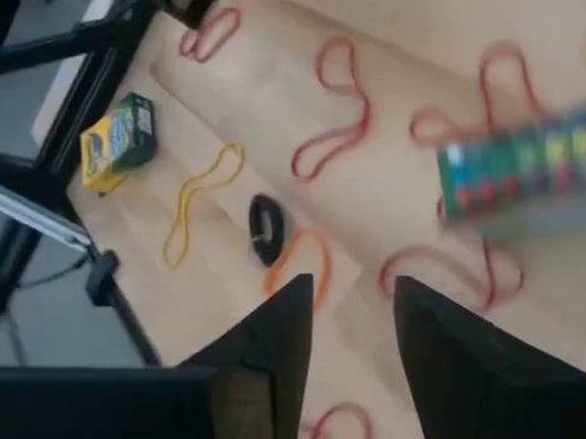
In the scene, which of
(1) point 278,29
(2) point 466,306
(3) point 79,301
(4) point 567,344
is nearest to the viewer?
(4) point 567,344

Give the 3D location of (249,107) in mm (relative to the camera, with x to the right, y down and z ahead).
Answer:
(-38, -100, 359)

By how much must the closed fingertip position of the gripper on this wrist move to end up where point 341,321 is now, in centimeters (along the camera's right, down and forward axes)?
(1.4, 5.1, 16.1)

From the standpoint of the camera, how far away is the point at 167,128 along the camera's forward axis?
43.0cm

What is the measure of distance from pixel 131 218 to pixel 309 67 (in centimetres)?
25.4

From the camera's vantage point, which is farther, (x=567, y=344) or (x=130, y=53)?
(x=130, y=53)

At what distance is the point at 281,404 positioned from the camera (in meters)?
0.066

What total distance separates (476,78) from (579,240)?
0.115 meters

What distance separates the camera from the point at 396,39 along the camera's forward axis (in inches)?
11.03

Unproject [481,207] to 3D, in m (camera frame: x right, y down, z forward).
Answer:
(0.070, -0.004, 0.140)

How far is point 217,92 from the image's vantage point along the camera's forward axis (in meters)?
0.391

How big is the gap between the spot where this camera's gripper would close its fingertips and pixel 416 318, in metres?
0.023

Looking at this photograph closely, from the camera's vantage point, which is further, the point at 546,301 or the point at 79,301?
the point at 79,301

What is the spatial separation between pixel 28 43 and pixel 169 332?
35.1cm

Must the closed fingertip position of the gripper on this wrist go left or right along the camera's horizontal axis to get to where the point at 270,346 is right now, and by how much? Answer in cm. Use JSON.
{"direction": "left", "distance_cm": 2.3}

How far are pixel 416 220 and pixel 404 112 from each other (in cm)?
7.6

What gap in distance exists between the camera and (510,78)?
0.746 feet

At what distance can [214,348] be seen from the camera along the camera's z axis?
0.216 ft

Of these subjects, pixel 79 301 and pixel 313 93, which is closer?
pixel 313 93

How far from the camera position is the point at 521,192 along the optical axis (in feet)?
0.434

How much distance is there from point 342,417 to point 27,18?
0.897m

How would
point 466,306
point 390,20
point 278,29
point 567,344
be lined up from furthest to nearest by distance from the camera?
point 278,29 > point 390,20 > point 466,306 > point 567,344

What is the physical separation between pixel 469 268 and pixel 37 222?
0.479 m

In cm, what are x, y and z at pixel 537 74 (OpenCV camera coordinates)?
(14.3, -8.4, 21.8)

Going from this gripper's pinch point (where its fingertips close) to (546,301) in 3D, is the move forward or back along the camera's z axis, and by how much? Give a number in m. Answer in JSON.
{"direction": "forward", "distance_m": 0.089}

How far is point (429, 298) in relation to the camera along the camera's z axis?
0.282 feet

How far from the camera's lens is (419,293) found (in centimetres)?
8.8
